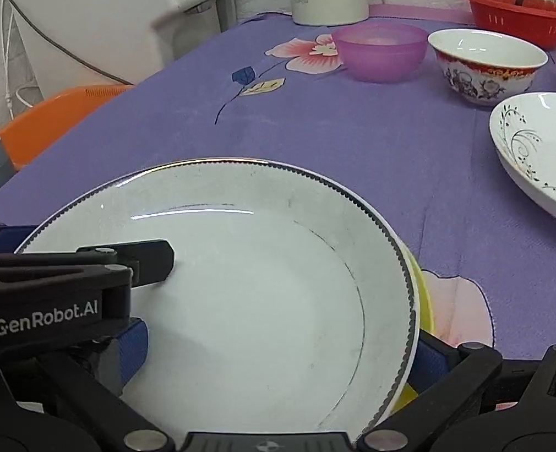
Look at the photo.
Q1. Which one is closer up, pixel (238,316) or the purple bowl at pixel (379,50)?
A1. Pixel (238,316).

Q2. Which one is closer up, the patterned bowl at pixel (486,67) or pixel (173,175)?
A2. Pixel (173,175).

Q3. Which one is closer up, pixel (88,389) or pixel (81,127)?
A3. Pixel (88,389).

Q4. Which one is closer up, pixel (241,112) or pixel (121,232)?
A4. Pixel (121,232).

